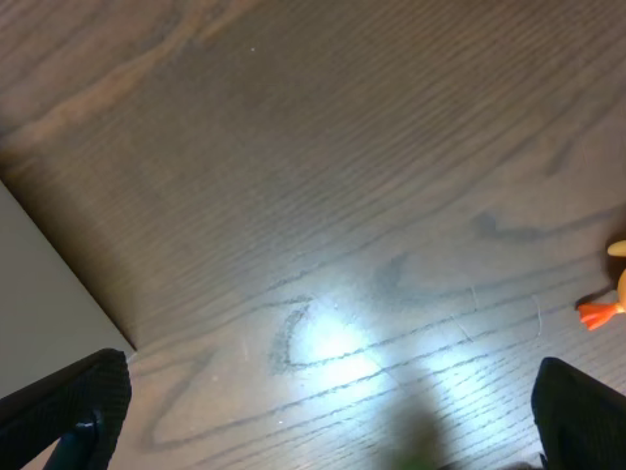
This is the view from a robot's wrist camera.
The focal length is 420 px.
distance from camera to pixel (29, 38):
276 millimetres
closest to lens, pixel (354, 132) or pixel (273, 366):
Pixel (354, 132)
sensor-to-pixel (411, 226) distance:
275 millimetres
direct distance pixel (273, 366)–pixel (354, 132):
178 millimetres
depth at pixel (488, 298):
281 millimetres
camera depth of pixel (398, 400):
309 millimetres
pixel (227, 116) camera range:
273 millimetres
